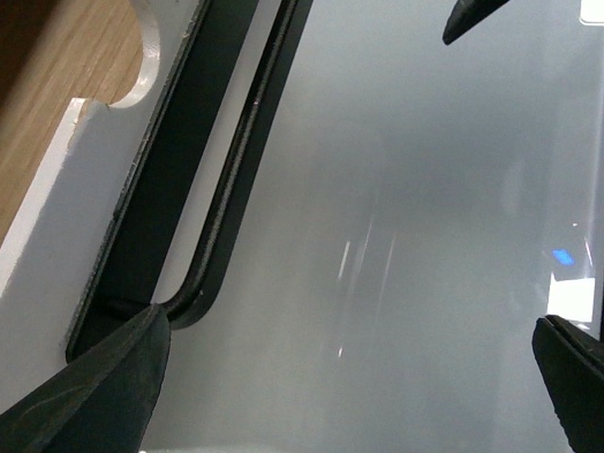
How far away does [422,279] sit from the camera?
29.3 cm

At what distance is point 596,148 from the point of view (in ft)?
0.945

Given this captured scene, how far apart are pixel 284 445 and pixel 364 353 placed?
0.074 m

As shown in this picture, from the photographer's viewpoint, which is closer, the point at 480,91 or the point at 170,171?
the point at 170,171

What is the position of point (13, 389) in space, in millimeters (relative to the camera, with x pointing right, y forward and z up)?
(-79, 126, -45)

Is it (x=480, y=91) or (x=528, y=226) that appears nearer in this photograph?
(x=528, y=226)

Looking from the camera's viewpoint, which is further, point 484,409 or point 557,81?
point 557,81

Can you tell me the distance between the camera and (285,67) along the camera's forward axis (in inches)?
6.70

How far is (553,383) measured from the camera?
0.094 meters

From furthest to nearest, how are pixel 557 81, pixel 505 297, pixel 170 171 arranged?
1. pixel 557 81
2. pixel 505 297
3. pixel 170 171

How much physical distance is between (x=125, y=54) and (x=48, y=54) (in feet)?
0.168

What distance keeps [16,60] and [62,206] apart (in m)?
0.180

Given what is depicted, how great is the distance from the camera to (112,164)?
0.473 feet

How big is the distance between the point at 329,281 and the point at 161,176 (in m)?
0.176

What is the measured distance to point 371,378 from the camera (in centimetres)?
28.0

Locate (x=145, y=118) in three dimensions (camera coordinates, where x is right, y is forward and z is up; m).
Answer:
(-0.052, 0.154, 0.036)

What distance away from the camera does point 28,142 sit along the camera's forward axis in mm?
233

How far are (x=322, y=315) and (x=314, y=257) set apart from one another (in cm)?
4.1

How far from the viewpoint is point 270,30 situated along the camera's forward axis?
0.561 feet

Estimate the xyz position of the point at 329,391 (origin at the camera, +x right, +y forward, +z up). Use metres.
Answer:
(0.017, 0.284, -0.102)

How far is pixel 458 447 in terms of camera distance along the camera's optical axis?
25.1cm

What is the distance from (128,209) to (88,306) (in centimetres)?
3.2

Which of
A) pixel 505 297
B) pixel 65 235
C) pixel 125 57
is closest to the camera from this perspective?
pixel 65 235
